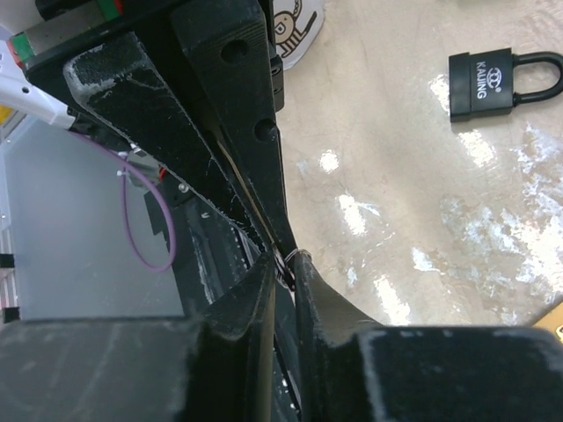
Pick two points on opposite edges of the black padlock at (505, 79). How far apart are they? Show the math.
Physical size: about 5.3 cm
Endpoints: (502, 50), (509, 113)
Size in pixels = sqrt((509 - 502)^2 + (113 - 50)^2) = 63 px
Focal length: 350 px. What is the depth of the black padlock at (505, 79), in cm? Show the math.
Distance from the camera = focal length * physical size / size in pixels = 350 * 5.3 / 63 = 29.4 cm
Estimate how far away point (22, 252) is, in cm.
66.7
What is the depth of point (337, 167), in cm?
36.9
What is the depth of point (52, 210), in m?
0.631
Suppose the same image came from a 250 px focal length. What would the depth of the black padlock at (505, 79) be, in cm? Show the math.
Distance from the camera = focal length * physical size / size in pixels = 250 * 5.3 / 63 = 21.0 cm
